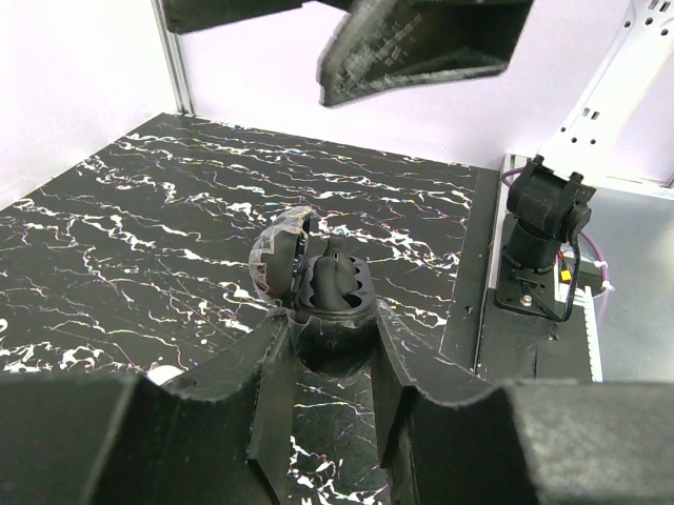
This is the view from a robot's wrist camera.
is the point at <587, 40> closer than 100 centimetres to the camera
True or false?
true
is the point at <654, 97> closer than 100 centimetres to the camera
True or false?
true
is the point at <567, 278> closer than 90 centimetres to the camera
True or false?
true
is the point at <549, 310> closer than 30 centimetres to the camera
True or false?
false
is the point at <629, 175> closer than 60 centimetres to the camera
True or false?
false
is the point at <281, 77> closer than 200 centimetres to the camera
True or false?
true
